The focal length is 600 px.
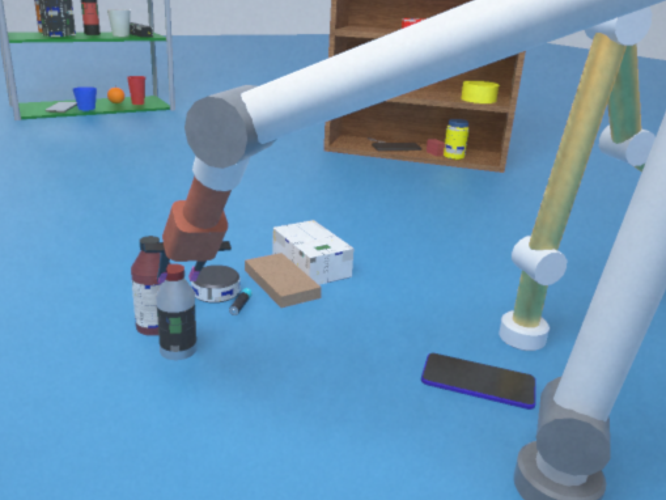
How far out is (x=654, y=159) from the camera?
0.521 metres

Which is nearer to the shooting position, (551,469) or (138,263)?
(551,469)

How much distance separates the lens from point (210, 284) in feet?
3.334

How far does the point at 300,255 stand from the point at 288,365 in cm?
27.6

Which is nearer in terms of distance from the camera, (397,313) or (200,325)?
(200,325)

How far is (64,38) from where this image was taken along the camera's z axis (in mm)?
2093

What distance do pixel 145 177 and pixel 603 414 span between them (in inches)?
51.68

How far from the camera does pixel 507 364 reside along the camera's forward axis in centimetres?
91.9

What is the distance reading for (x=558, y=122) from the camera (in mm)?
2512

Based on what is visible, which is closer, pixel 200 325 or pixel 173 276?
pixel 173 276

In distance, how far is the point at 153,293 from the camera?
899mm

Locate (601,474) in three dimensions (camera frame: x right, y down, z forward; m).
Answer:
(0.296, 0.248, 0.680)

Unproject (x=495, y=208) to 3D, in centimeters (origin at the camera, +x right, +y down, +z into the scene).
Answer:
(41.1, -10.5, 153.1)

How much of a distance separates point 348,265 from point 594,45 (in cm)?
54.8

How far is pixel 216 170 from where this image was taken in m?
0.619

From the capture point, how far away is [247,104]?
57.3cm

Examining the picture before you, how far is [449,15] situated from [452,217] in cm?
97.5
